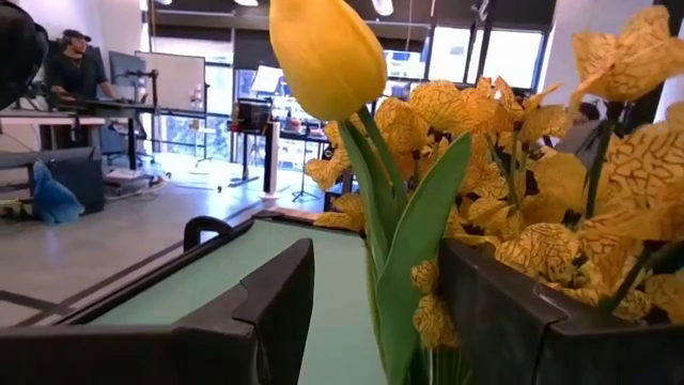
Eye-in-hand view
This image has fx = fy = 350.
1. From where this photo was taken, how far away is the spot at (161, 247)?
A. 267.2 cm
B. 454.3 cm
A.
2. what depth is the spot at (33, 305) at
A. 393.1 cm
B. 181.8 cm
B.
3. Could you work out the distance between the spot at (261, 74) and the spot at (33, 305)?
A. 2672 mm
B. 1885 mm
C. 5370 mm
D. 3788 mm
D.
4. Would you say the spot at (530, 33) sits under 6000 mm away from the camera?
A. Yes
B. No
A.
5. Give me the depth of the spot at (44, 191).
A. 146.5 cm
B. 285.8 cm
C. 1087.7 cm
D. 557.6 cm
B.
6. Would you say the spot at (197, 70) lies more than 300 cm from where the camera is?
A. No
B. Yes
B.
